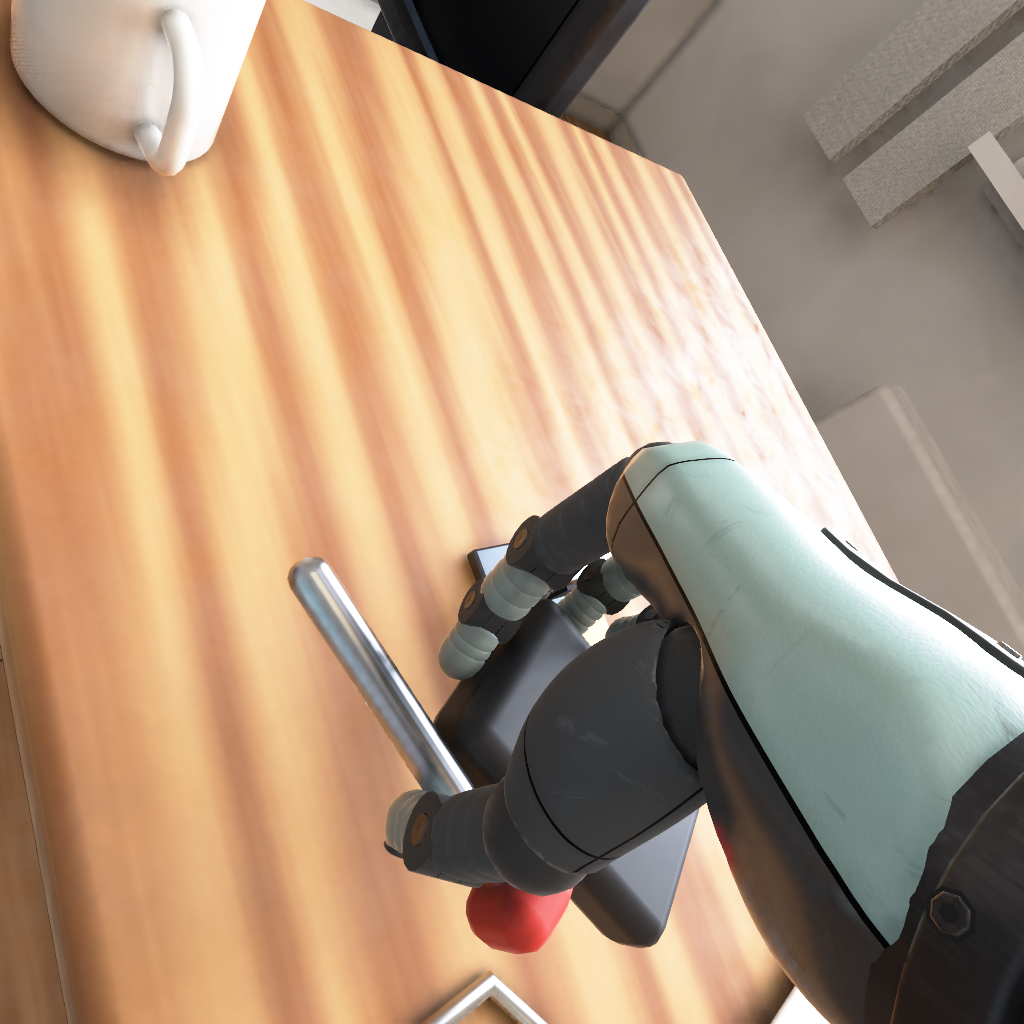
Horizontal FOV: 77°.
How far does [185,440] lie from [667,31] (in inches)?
112.78

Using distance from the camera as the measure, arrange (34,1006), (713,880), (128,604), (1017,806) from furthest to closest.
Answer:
(34,1006) → (713,880) → (128,604) → (1017,806)

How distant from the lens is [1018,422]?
1861 mm

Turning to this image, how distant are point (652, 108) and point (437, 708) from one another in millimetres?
2941

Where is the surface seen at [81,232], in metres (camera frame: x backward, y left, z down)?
(-0.275, 0.184, -0.120)

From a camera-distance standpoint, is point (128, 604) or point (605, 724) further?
point (128, 604)

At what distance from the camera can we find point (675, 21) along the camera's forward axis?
237.4 cm

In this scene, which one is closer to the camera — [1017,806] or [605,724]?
[1017,806]

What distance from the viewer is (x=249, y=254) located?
32.5cm

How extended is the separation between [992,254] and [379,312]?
219.1 centimetres

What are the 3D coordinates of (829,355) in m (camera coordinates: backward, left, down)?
(-2.212, -1.094, -0.539)

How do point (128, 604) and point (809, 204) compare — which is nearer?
point (128, 604)

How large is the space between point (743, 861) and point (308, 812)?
0.648 feet

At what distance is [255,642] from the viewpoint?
0.811 feet

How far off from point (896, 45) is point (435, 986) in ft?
7.982

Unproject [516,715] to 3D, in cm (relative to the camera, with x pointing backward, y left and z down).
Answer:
(-18.0, -0.1, 5.7)

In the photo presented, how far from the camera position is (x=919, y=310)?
2.007 m

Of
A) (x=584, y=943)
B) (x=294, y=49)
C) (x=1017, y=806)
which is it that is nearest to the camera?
(x=1017, y=806)

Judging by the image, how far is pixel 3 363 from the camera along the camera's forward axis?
235 mm

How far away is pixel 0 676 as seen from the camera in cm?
78.0

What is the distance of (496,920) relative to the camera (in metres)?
0.161

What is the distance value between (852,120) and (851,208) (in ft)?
0.932

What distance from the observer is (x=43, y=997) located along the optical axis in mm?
690
